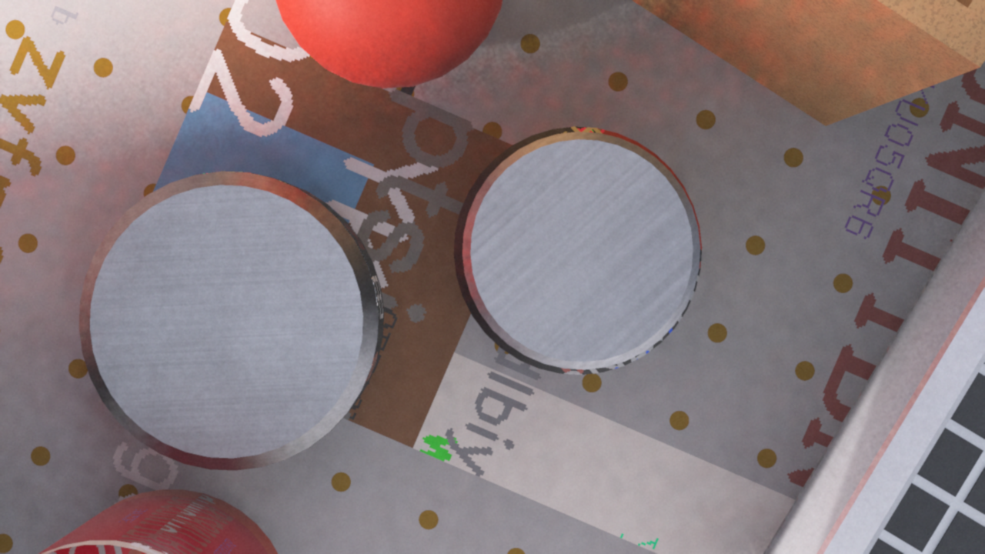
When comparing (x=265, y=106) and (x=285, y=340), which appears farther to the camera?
(x=265, y=106)

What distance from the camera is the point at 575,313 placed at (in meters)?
0.433

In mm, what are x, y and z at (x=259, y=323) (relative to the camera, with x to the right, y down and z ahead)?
(-65, 13, 501)

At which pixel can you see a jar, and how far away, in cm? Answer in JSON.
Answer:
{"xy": [577, 250], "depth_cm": 43.3}

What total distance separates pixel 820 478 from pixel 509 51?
6.28 inches

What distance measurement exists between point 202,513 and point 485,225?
0.431 feet

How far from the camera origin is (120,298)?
50.1 centimetres

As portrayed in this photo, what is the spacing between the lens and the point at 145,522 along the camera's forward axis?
467 mm

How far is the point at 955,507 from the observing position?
525 millimetres

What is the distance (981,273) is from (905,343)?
0.120 m

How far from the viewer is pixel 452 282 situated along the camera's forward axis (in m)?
0.536

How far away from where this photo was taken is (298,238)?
50.1 cm

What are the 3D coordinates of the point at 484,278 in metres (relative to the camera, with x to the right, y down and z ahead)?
(-0.002, 0.000, 0.433)

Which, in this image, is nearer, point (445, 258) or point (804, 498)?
point (804, 498)

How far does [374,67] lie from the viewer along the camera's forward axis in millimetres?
489

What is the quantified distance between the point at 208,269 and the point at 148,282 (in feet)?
0.057

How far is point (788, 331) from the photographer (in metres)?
0.536
